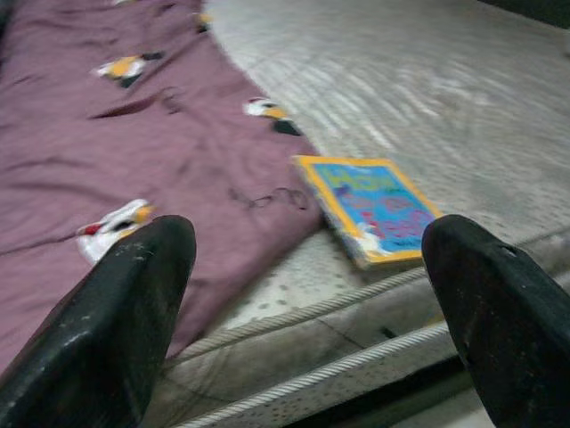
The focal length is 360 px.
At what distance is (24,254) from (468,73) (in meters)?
0.938

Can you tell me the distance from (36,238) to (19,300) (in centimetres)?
7.8

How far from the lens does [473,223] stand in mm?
88

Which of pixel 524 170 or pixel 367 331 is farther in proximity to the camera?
pixel 524 170

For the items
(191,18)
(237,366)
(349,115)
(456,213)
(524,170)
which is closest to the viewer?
(237,366)

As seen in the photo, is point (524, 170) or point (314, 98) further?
point (314, 98)

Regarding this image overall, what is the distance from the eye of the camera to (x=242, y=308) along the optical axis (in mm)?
337

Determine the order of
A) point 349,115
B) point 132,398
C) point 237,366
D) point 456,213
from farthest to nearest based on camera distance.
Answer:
1. point 349,115
2. point 456,213
3. point 237,366
4. point 132,398

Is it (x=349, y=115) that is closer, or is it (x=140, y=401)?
(x=140, y=401)

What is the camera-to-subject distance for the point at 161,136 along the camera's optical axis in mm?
514

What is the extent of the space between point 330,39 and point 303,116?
1.510 feet

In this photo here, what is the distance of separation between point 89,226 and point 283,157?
24.6 cm

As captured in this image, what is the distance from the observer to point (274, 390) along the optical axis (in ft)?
1.128

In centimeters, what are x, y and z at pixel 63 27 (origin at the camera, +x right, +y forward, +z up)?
(-48.8, 79.4, 41.1)

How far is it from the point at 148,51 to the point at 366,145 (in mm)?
483

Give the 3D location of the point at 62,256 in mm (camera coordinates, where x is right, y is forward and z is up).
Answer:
(-209, 339, -39)

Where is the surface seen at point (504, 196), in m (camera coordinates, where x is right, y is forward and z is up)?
(0.303, 0.503, 0.025)

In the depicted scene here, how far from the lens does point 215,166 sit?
400mm

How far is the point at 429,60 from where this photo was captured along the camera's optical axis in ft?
3.009

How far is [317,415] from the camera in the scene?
1.483 feet

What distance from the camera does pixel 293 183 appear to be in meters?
0.414

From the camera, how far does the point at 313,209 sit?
0.402 metres

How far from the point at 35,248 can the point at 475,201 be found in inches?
20.44
